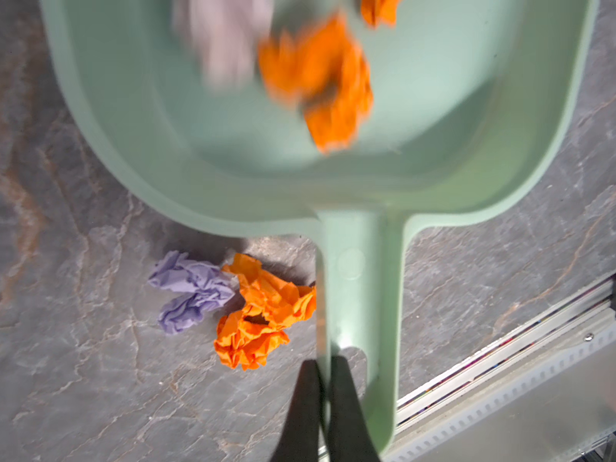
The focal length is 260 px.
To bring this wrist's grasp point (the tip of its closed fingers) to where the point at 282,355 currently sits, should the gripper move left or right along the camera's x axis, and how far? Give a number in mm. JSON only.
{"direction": "left", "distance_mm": 19}

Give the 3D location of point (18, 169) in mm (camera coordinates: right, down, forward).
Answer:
(-98, -20, 92)

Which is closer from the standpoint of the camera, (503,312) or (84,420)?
(84,420)

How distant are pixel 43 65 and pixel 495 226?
0.679 feet

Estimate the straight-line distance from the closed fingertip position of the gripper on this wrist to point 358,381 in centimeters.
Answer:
8.1

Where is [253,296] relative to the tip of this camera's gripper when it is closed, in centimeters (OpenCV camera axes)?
(-2.8, -2.2, 2.6)

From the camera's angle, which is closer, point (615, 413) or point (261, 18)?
point (261, 18)

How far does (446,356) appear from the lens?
0.210 meters

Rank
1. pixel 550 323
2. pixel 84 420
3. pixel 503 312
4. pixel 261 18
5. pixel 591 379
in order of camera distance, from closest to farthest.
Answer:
pixel 261 18, pixel 84 420, pixel 503 312, pixel 550 323, pixel 591 379

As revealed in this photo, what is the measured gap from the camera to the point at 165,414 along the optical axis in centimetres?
17.2

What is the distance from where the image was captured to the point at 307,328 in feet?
0.524

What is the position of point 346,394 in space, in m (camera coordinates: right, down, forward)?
(0.011, 0.044, 0.076)

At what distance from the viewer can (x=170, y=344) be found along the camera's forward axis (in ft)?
0.473

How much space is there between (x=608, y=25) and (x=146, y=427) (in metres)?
0.318

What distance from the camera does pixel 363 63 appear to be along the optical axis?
0.083 metres

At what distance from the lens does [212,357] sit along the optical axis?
0.509ft

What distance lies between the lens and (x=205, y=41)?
0.269 feet

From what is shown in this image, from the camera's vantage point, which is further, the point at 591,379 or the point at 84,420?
the point at 591,379

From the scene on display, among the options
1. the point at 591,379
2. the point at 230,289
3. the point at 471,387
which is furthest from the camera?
the point at 591,379

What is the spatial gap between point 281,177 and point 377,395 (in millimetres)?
84

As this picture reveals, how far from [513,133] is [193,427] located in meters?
0.243

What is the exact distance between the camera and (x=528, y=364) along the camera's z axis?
25.0 centimetres

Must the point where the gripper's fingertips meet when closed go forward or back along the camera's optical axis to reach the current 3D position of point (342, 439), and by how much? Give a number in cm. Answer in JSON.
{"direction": "back", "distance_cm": 3.2}

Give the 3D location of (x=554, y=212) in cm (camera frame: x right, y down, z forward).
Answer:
(15.3, -1.1, 15.4)

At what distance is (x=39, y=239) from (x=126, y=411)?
0.115m

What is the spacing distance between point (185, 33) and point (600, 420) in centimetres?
69.6

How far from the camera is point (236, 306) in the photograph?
0.459 ft
